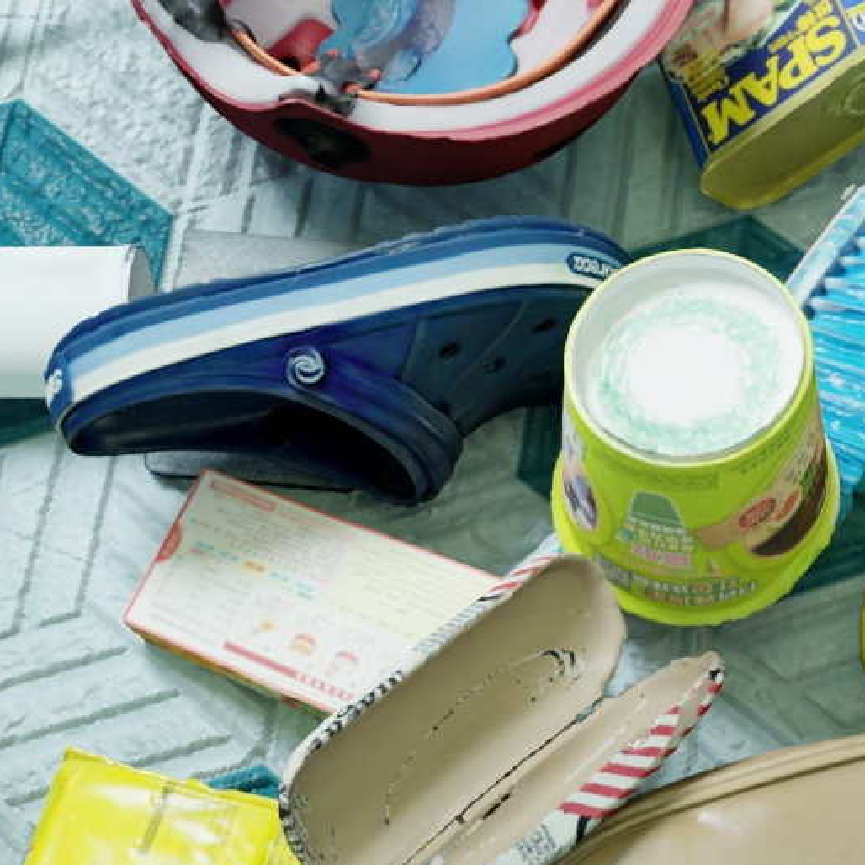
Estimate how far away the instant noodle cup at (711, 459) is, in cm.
55.9
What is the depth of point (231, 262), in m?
0.68
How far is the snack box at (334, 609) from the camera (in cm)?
62.6
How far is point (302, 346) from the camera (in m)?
0.56
